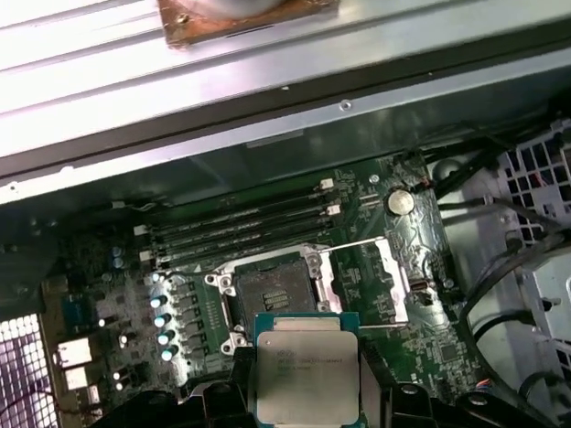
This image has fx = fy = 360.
**Question:** How do the point at (301,381) and the point at (335,304) compare, which is closer to the camera?
**Answer:** The point at (301,381) is in front.

**Question:** How do the cpu seen at (305,373) and the point at (513,144) compare, which is closer to the camera?
**Answer:** The cpu seen at (305,373) is in front.

**Question:** How do the point at (351,291) and the point at (379,422) compare, which is closer to the camera?
**Answer:** The point at (379,422) is in front.

**Question:** Camera distance of the point at (67,79)?
**Answer:** About 323 mm from the camera.

**Question:** Determine whether the point at (164,316) is located at a distance greater than 150 mm from the camera.
**Answer:** Yes.

**Question:** What is the distance between the point at (67,79) and the cpu seen at (305,373), measured point to point?
**Answer:** Estimated: 326 mm.

